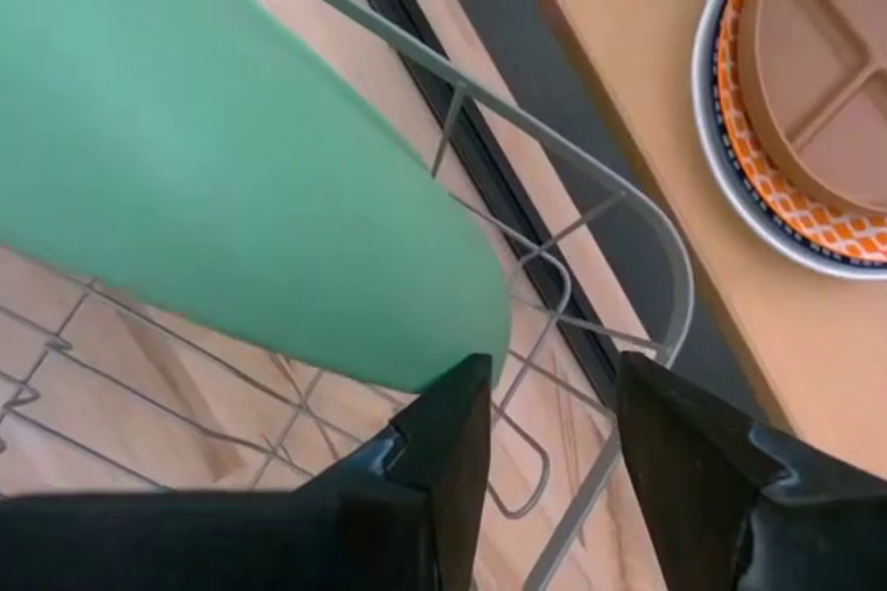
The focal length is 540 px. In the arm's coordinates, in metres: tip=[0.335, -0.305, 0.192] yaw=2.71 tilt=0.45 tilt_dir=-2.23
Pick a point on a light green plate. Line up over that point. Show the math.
Light green plate: at (194, 171)
Spot straight below the gripper: (480, 352)
Error right in the image ≈ -0.053 m
Error up in the image ≈ 0.029 m
Image right, in the arm's axes = (cos(yaw), sin(yaw)) = (cos(2.71), sin(2.71)) = (-0.908, 0.418)
Image up, in the arm's axes = (-sin(yaw), cos(yaw)) = (-0.418, -0.908)
Move = error right * image right + error up * image up = -0.053 * (-0.908, 0.418) + 0.029 * (-0.418, -0.908) = (0.036, -0.048) m
Goal = tip + move = (0.335, -0.305) + (0.036, -0.048) = (0.371, -0.353) m
Distance to move = sqrt(0.036^2 + (-0.048)^2) = 0.060 m
Already lined up (within 0.02 m)? 0.060 >= 0.02, so no
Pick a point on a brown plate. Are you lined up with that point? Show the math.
Brown plate: at (884, 79)
Spot straight below the gripper: (480, 352)
Error right in the image ≈ 0.232 m
Error up in the image ≈ 0.160 m
Image right, in the arm's axes = (cos(yaw), sin(yaw)) = (cos(2.71), sin(2.71)) = (-0.908, 0.418)
Image up, in the arm's axes = (-sin(yaw), cos(yaw)) = (-0.418, -0.908)
Move = error right * image right + error up * image up = 0.232 * (-0.908, 0.418) + 0.160 * (-0.418, -0.908) = (-0.278, -0.048) m
Goal = tip + move = (0.335, -0.305) + (-0.278, -0.048) = (0.057, -0.353) m
Distance to move = sqrt((-0.278)^2 + (-0.048)^2) = 0.282 m
Lined up (within 0.02 m)? 0.282 >= 0.02, so no
